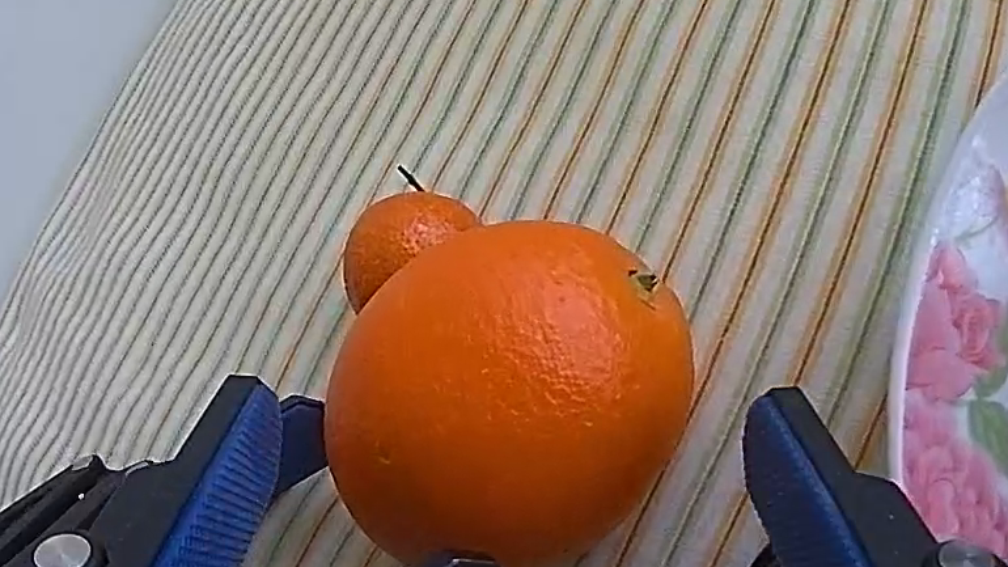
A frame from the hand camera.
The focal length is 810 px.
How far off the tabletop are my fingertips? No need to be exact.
4 centimetres

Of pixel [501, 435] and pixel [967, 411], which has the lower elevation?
pixel [967, 411]

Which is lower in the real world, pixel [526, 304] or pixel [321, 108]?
pixel [321, 108]

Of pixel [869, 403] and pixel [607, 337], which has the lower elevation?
pixel [869, 403]

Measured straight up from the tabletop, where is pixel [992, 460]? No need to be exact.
2 centimetres

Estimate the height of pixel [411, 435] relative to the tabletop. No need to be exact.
5 centimetres

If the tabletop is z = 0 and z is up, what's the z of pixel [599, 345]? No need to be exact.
5 centimetres

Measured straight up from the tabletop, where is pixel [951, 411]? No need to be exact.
3 centimetres

